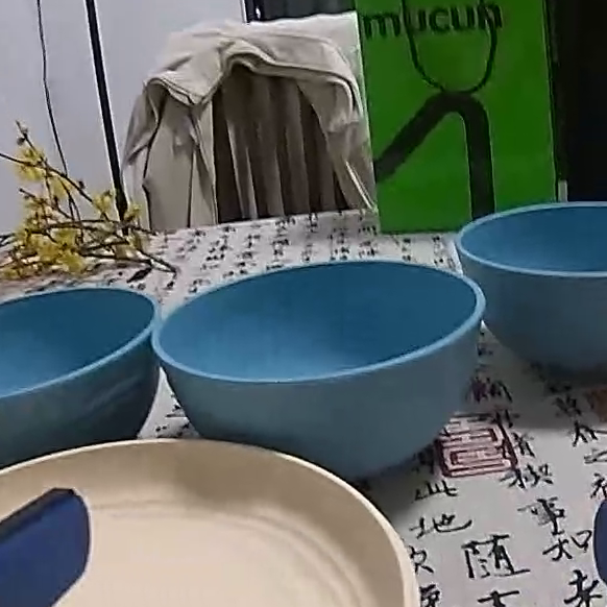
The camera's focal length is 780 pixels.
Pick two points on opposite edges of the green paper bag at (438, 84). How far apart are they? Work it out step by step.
Physical size ≈ 17.4 cm
Edges: (365, 93), (548, 72)
Apparent size = √((548 − 365)² + (93 − 72)²) = 184 px
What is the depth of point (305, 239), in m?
0.771
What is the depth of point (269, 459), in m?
0.288
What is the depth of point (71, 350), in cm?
43.4
